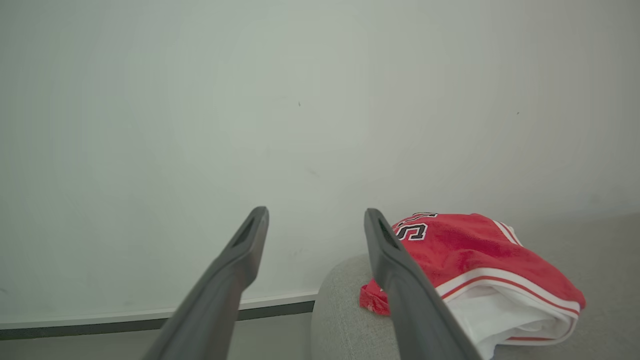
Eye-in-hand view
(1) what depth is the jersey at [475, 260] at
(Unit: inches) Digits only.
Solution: 9.4
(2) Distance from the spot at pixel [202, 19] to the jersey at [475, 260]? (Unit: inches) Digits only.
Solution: 24.1
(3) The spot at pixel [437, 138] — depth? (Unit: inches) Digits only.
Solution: 23.6
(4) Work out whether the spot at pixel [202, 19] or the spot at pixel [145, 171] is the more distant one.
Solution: spot at pixel [145, 171]
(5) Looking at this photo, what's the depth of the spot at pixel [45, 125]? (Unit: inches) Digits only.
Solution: 19.7
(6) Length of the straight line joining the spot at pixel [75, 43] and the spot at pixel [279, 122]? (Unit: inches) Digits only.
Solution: 17.0
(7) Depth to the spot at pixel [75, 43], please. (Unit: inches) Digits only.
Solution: 18.0
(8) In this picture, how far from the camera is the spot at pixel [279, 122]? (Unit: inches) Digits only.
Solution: 21.7
